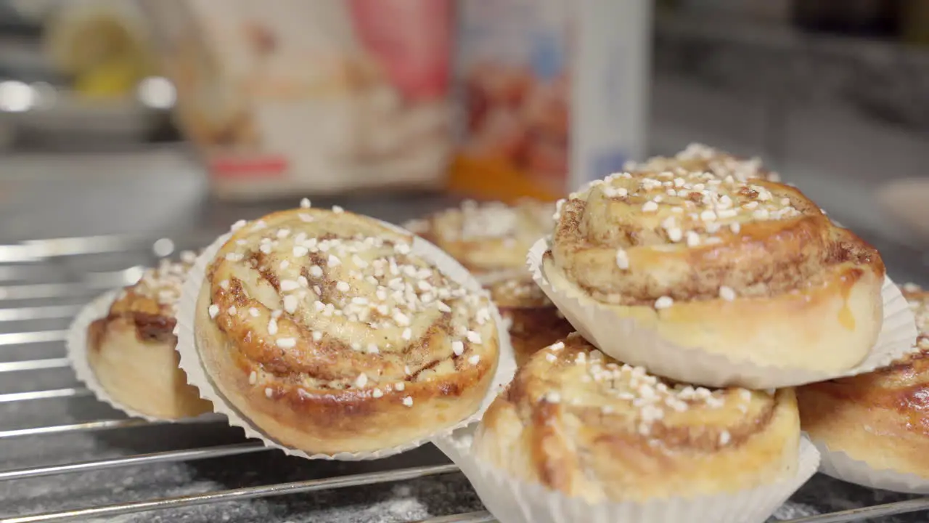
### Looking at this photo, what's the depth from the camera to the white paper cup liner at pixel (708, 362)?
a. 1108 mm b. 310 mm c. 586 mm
b.

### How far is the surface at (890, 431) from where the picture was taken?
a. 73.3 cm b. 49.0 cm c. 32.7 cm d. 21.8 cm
c.

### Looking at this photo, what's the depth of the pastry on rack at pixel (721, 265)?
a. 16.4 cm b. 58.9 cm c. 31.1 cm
c.

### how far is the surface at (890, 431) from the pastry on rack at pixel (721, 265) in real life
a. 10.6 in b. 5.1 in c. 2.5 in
c.

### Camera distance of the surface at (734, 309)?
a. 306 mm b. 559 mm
a.

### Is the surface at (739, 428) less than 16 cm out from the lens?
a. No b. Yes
a.

